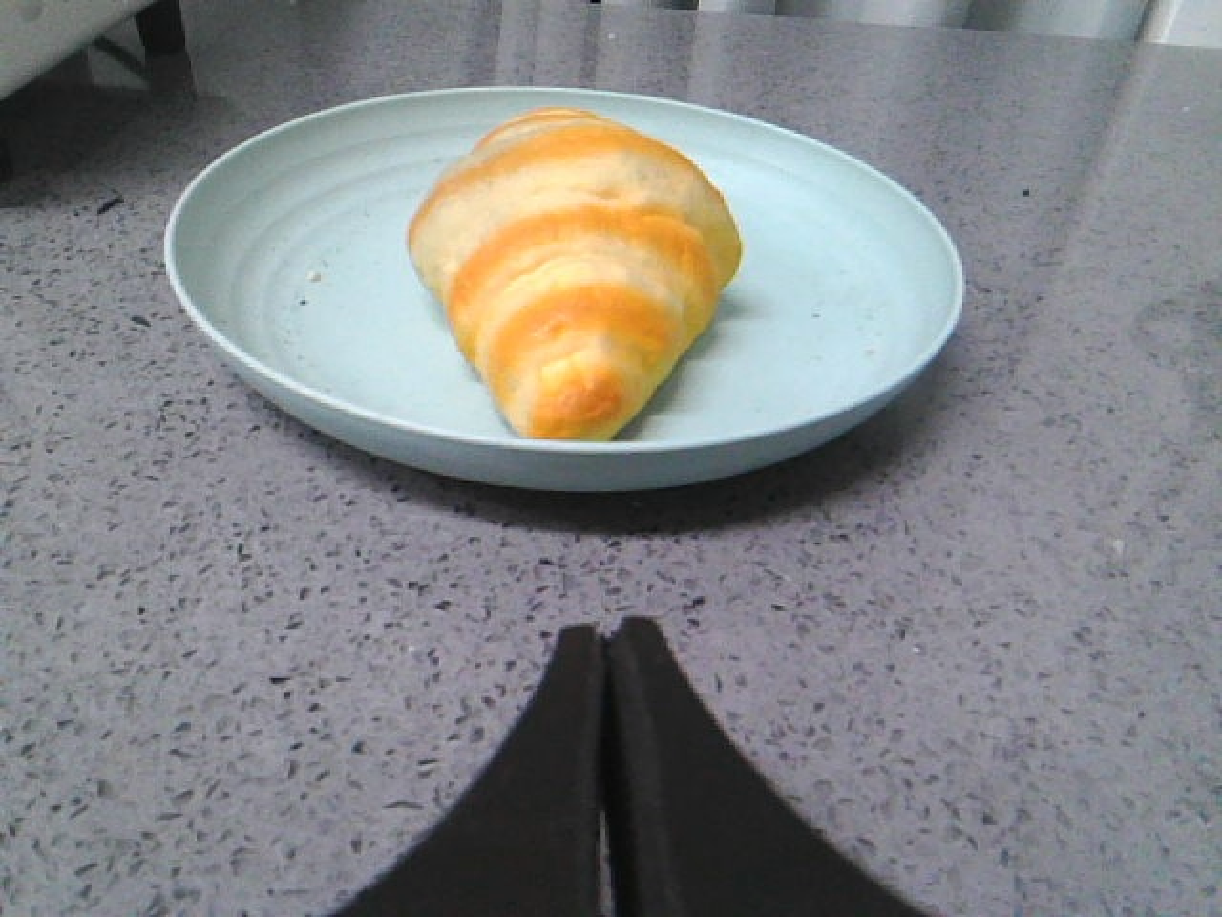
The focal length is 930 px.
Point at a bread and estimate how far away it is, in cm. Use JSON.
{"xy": [573, 258], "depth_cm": 21.6}
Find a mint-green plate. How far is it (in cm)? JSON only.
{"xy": [841, 325], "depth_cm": 26.1}
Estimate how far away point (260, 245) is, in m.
0.262
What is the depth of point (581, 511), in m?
0.202
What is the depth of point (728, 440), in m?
0.186
